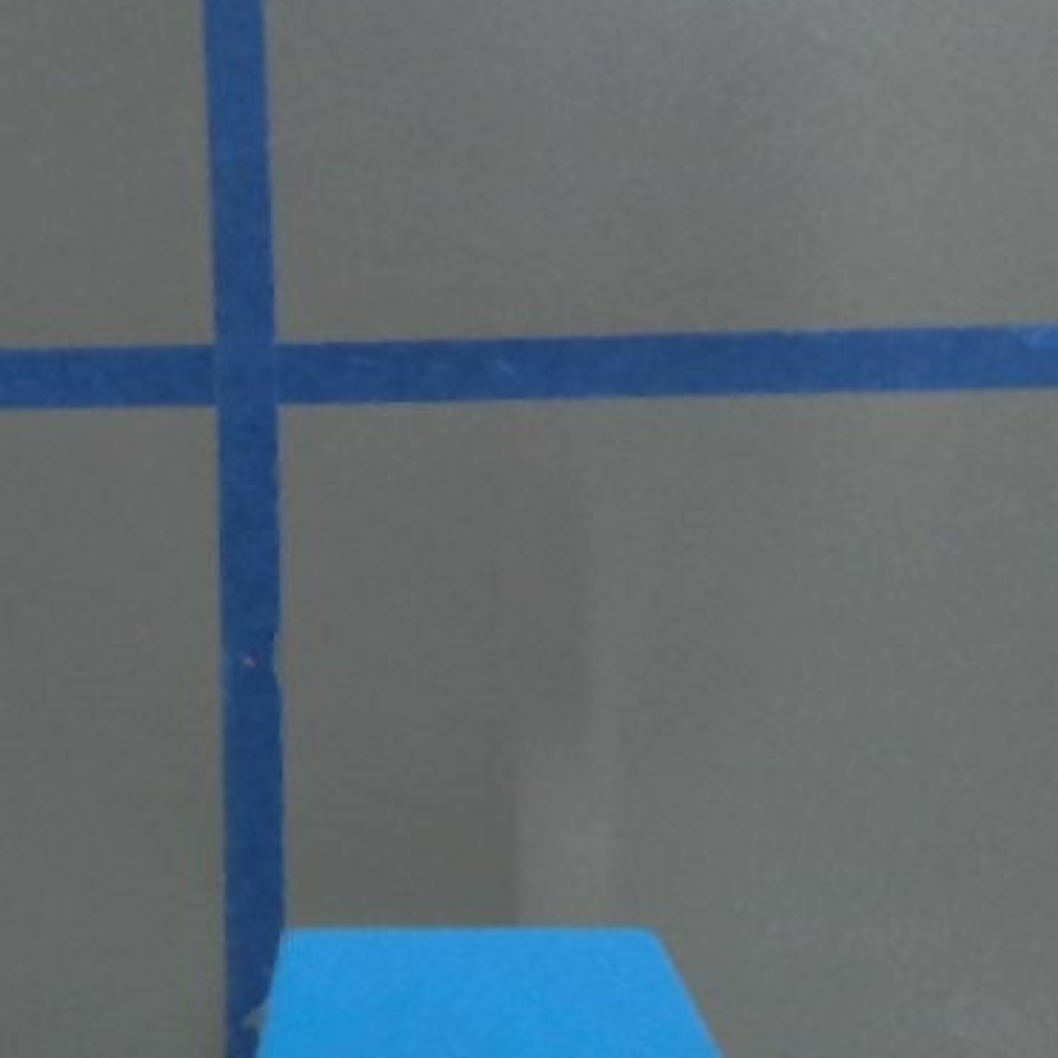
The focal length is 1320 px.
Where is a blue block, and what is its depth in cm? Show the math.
Pixel: (417, 1048)
Edges: (260, 1049), (717, 1049)
Apparent span = 717 - 260 = 457 px
Real span: about 4.6 cm
Distance = focal length * real span / apparent span = 1320 * 4.6 / 457 = 13.3 cm
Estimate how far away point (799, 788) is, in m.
0.209
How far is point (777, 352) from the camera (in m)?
0.208
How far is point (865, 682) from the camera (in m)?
0.208
